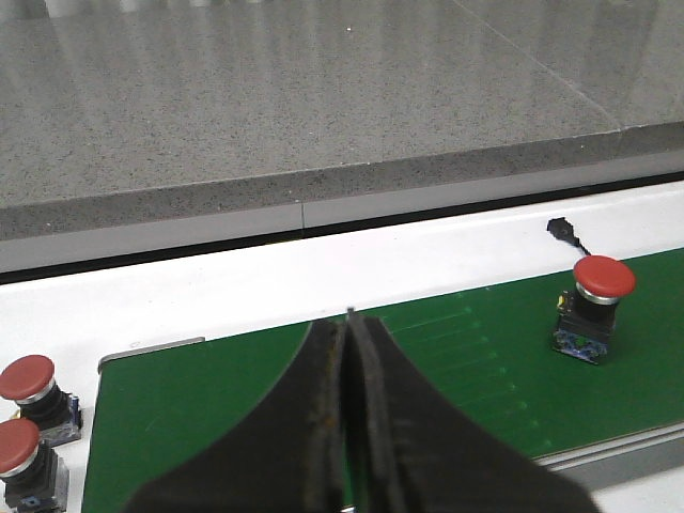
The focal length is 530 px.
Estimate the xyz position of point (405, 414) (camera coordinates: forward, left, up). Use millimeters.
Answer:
(73, -9, -25)

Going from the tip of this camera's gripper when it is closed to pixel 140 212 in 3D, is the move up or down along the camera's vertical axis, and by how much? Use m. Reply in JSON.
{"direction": "up", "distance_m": 0.057}

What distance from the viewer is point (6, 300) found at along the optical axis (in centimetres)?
54.8

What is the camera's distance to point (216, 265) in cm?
58.4

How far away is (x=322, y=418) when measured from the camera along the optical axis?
0.235ft

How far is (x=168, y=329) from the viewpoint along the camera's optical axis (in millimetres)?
516

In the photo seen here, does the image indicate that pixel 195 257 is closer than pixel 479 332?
No

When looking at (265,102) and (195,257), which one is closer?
(195,257)

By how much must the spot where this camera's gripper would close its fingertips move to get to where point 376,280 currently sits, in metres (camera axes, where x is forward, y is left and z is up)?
(0.446, -0.037, -0.016)

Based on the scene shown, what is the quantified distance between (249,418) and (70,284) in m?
0.565

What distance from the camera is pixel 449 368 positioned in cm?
39.1

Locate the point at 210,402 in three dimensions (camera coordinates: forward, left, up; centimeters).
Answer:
(37.5, 9.4, -11.9)

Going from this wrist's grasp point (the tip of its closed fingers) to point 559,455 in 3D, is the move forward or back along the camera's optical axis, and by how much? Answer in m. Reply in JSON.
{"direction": "forward", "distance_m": 0.222}

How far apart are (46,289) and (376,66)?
51.9 centimetres

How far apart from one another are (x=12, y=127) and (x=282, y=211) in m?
0.346

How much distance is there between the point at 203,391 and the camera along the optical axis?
38.2 cm

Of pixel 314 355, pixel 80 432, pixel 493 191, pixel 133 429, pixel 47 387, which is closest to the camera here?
pixel 314 355

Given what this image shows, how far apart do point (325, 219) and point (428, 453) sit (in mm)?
558

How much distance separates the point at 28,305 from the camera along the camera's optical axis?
542mm

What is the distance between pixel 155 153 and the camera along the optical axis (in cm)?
58.6

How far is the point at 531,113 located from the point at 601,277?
332 millimetres

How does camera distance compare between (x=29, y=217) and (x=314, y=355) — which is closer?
(x=314, y=355)

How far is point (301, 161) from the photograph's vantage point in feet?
1.868

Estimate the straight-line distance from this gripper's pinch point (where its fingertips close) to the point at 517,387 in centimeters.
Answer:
29.7

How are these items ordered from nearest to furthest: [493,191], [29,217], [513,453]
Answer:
[513,453] → [29,217] → [493,191]

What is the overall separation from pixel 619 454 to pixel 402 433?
360 mm

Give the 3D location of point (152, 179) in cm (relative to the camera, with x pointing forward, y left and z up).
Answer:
(54.7, 19.7, 5.8)
